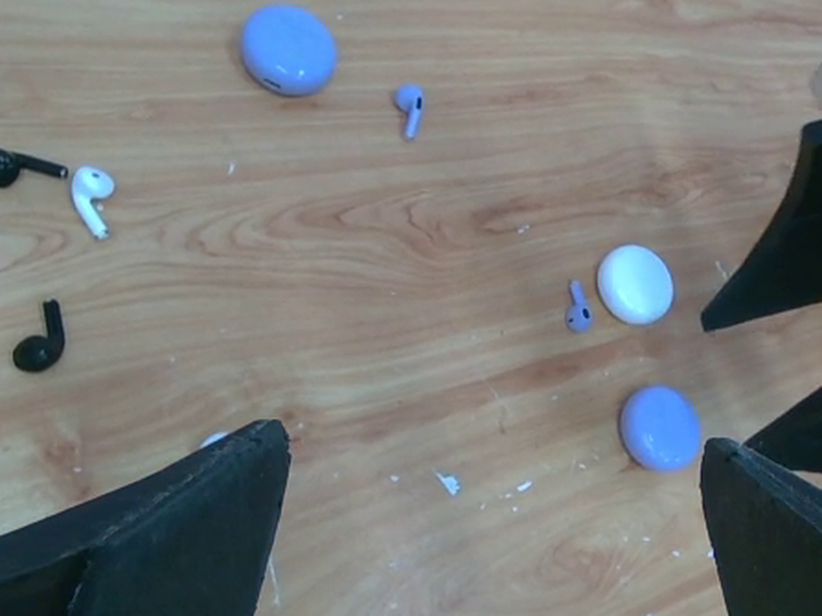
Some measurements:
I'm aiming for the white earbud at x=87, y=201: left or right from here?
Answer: left
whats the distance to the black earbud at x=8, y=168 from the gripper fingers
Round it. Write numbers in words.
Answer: twenty-eight centimetres
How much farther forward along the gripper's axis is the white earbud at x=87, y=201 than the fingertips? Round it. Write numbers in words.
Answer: seventeen centimetres
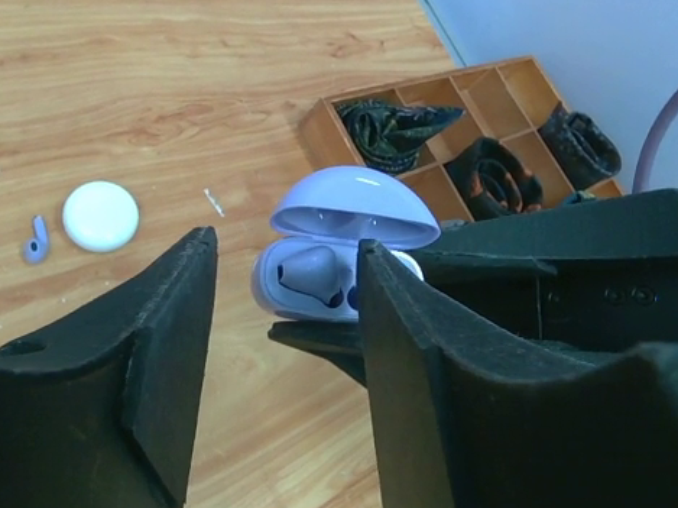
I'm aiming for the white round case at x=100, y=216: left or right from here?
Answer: left
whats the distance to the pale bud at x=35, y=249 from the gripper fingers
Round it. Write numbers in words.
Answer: twenty-six centimetres
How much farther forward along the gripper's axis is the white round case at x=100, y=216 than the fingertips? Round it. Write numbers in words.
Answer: fourteen centimetres
